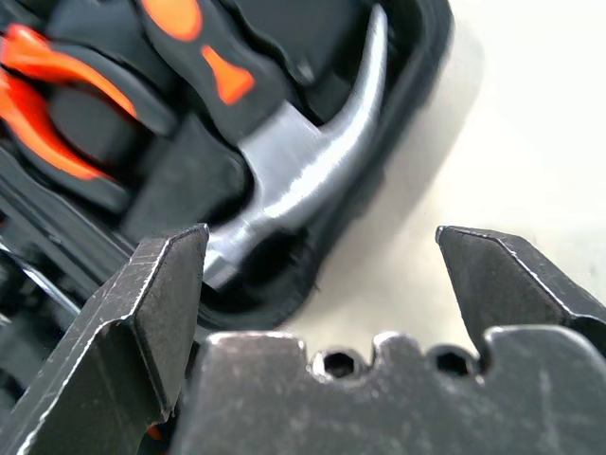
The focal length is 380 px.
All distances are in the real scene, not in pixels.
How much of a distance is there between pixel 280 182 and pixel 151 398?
0.081 meters

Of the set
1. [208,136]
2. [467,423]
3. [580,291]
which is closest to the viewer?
[467,423]

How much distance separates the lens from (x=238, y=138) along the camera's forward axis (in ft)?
0.443

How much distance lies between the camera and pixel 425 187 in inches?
5.83

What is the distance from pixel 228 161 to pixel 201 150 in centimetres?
1.3

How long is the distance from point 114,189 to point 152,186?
1.6cm

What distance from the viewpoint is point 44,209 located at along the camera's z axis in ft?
0.515

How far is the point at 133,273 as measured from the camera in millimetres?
68

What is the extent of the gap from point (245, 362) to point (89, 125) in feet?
0.467

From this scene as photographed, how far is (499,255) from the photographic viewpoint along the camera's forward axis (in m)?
0.076

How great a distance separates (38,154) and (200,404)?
15.5 cm

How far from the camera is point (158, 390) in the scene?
0.067 meters

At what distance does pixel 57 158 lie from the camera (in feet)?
0.498

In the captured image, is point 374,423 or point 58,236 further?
point 58,236

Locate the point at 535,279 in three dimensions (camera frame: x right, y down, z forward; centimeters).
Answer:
(4.3, 1.0, 6.7)

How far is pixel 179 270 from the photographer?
7.9 cm

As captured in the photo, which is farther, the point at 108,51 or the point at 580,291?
the point at 108,51

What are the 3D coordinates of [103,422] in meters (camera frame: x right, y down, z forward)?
(-0.030, 0.030, 0.056)

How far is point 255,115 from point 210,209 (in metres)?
0.038

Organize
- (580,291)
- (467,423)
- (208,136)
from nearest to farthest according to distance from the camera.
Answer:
(467,423), (580,291), (208,136)

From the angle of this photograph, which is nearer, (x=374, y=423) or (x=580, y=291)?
(x=374, y=423)

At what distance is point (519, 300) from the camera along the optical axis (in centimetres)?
7.0

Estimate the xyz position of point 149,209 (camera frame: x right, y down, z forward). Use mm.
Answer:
(-60, -6, 149)
